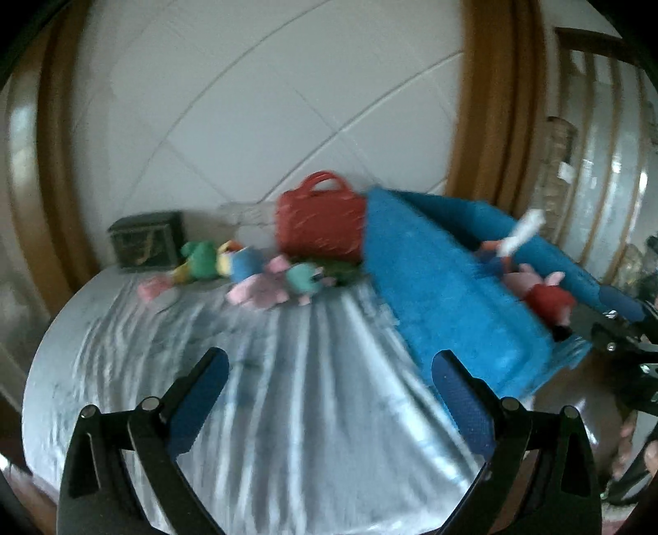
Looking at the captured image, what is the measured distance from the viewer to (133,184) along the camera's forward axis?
0.647 m

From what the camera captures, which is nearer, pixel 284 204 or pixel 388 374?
pixel 388 374

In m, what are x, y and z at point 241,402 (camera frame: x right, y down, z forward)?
(-0.164, 0.232, 0.413)

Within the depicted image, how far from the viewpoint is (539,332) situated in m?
0.192

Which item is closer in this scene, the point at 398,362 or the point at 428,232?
the point at 428,232

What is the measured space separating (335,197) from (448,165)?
0.526 meters

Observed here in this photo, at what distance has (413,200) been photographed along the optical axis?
658 mm

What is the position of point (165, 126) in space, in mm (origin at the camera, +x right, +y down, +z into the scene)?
(-531, -490, 580)

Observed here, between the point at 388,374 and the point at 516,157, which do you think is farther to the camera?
the point at 516,157

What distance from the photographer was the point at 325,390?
1.504ft

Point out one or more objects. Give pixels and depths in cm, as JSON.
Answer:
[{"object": "grey-sheeted table", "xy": [288, 391], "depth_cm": 44.9}]

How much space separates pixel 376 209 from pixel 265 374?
0.447 m

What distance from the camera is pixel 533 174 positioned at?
790mm

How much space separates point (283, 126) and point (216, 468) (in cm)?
88.5

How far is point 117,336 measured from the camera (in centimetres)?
47.7

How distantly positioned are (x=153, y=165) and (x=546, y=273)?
120.8cm

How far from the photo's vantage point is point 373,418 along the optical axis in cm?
41.2

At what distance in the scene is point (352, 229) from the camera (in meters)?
0.759
